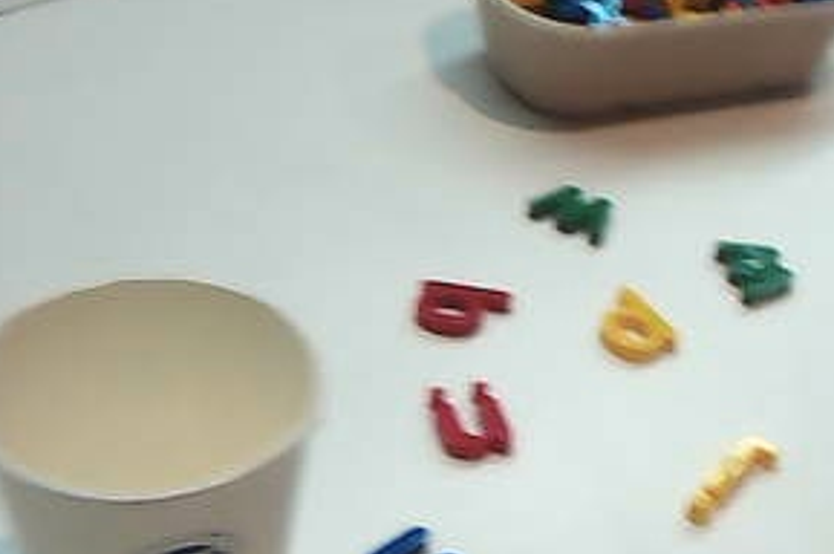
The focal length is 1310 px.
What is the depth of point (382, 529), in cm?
36.9
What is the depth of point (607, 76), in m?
0.538
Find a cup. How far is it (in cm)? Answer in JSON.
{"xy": [139, 408], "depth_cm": 32.1}
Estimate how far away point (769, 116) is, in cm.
57.8
